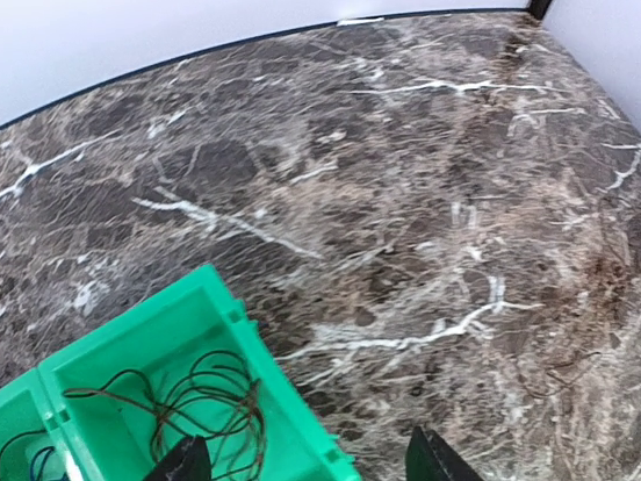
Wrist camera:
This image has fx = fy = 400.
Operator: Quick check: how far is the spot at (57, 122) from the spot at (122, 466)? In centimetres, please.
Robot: Around 35 centimetres, point to point.
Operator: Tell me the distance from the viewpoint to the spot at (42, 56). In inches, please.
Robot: Maybe 13 inches.
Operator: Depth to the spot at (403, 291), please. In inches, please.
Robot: The camera is 12 inches from the spot at (403, 291).
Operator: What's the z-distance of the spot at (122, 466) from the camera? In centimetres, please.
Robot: I'd estimate 18 centimetres.
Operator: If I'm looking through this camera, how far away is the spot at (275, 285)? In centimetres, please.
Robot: Looks like 30 centimetres.
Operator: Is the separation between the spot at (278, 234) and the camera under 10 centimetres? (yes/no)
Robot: No
